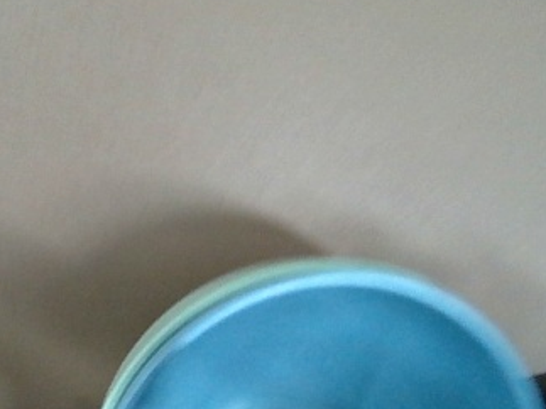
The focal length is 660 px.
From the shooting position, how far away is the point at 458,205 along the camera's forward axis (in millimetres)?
252

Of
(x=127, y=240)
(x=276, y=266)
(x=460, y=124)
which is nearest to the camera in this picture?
(x=276, y=266)

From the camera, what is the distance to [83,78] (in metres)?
0.205

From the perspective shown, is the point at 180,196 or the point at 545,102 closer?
the point at 180,196

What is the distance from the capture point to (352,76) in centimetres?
23.2

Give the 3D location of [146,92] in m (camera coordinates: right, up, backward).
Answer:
(-0.041, 0.036, -0.211)

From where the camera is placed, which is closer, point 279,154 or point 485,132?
point 279,154

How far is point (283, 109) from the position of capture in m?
0.226

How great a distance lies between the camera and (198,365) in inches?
8.47

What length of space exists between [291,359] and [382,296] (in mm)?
41

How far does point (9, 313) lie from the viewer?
20.7cm

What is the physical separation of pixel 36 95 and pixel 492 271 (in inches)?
7.02

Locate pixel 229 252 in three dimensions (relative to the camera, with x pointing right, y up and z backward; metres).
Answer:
(-0.016, -0.017, -0.228)

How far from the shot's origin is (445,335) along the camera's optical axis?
0.201 metres

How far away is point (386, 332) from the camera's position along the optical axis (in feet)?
0.698

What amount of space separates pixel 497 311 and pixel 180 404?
0.425 ft

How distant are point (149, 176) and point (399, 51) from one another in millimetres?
96

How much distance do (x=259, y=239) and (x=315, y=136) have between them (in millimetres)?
40

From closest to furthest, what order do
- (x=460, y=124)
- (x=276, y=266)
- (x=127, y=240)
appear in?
(x=276, y=266), (x=127, y=240), (x=460, y=124)

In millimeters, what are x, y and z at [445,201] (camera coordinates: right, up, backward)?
(62, 0, -250)

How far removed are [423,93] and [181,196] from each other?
9.2 centimetres

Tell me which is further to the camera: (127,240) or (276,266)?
(127,240)

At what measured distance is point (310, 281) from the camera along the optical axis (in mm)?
173
